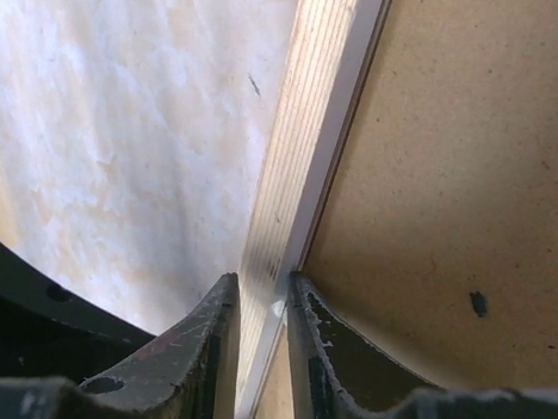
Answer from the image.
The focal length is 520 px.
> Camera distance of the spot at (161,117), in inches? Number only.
8.1
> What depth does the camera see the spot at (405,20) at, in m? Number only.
0.107
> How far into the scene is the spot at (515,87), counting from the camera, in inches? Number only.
3.6
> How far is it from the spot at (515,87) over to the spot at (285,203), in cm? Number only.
7.2
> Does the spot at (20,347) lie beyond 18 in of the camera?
Nope.
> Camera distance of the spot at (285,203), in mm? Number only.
149
